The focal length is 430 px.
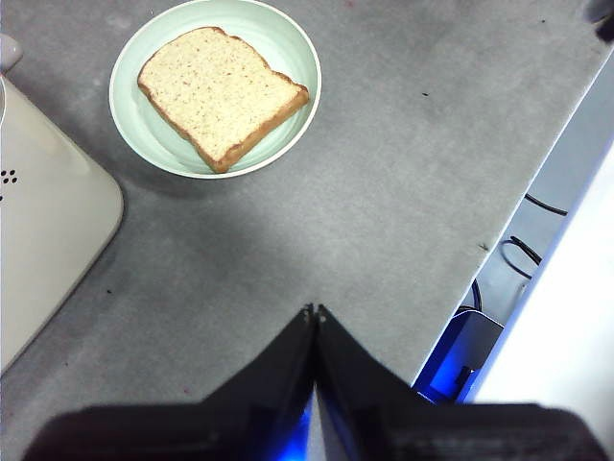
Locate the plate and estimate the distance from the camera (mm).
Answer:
(153, 154), 394 mm

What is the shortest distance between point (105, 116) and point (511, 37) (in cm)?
41.8

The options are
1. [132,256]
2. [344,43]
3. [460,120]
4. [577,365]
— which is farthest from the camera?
[344,43]

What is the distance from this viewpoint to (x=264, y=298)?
37.4cm

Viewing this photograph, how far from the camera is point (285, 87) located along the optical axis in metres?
0.407

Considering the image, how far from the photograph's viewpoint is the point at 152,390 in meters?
0.358

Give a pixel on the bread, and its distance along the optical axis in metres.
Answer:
[221,91], 0.408 metres

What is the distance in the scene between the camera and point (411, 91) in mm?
433

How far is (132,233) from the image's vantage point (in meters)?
0.396

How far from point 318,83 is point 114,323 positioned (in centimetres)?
27.9

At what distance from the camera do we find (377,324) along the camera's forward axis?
1.197ft

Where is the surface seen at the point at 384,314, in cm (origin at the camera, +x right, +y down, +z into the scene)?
(5.9, 7.0, 36.7)

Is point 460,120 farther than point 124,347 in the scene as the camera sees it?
Yes

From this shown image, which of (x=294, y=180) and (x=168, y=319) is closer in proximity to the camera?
(x=168, y=319)

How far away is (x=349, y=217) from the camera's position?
394 mm

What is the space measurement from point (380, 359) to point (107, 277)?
0.810 ft

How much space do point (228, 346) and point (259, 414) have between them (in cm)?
31.6

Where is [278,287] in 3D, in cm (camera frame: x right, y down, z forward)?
(-3.1, 4.9, 37.6)

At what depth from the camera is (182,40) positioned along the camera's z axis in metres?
0.427
